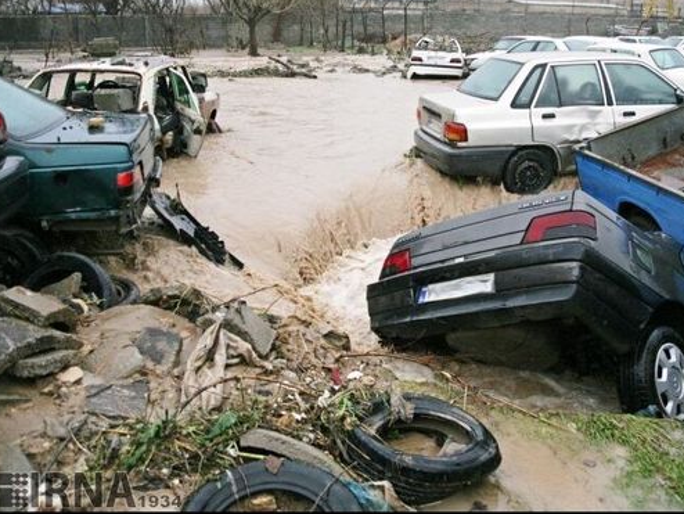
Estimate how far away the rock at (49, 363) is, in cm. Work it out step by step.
Edge pixels: (9, 373), (80, 356)
Physical size: about 35.7 cm
Size in the image = sqrt((80 - 9)^2 + (373 - 356)^2) = 73 px
Focal length: about 710 px
Distance from the camera = focal length * physical size / size in the image = 710 * 35.7 / 73 = 347.2 cm
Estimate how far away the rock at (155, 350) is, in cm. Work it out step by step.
Edge pixels: (133, 343), (183, 343)
Physical size: about 27.1 cm
Size in the image = 183 - 133 = 50 px
Distance from the camera = focal length * physical size / size in the image = 710 * 27.1 / 50 = 384.8 cm
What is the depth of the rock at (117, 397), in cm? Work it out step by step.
Edge pixels: (84, 405), (149, 397)
Physical size: about 30.9 cm
Size in the image = sqrt((149 - 84)^2 + (405 - 397)^2) = 65 px
Distance from the camera = focal length * physical size / size in the image = 710 * 30.9 / 65 = 337.5 cm
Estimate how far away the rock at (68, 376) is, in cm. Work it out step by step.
Edge pixels: (59, 382), (82, 369)
Physical size: about 13.0 cm
Size in the image = sqrt((82 - 59)^2 + (382 - 369)^2) = 26 px
Distance from the camera = focal length * physical size / size in the image = 710 * 13.0 / 26 = 355.0 cm
